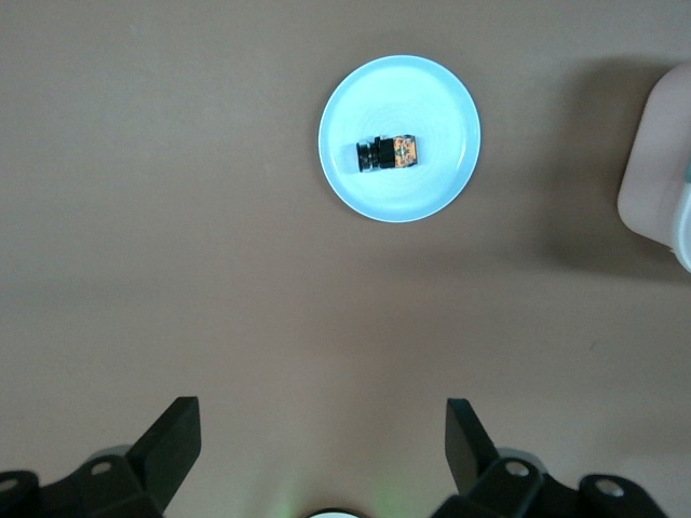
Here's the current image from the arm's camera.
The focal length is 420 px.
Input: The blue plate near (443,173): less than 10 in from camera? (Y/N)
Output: N.
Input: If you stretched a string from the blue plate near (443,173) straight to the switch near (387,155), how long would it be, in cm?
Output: About 7.7 cm, straight-line.
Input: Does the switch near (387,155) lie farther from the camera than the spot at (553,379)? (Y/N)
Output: N.
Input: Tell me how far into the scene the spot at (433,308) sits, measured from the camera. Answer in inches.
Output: Estimated at 22.0 in.
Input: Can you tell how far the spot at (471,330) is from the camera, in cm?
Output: Close to 56.9 cm.
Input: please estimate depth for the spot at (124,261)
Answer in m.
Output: Depth: 0.540 m.
